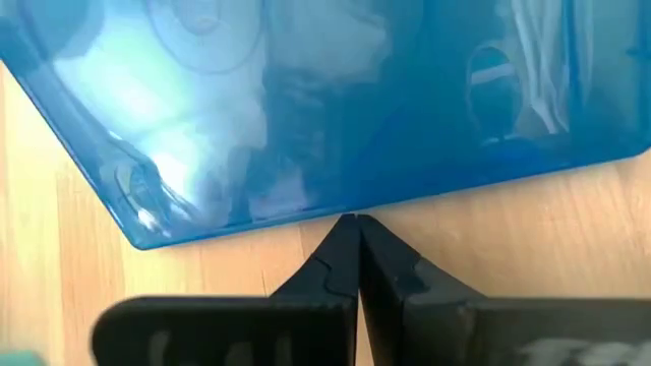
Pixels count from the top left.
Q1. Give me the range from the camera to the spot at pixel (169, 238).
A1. 11.1 centimeters

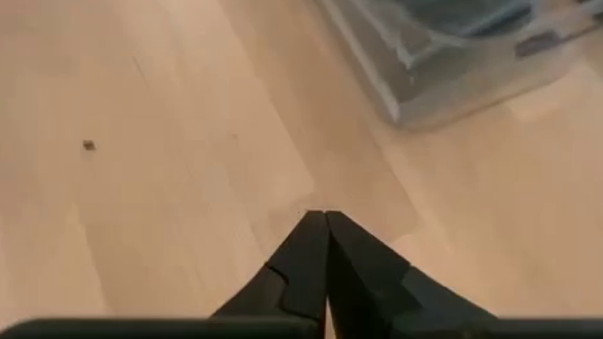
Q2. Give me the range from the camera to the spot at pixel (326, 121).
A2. 28.4 centimeters

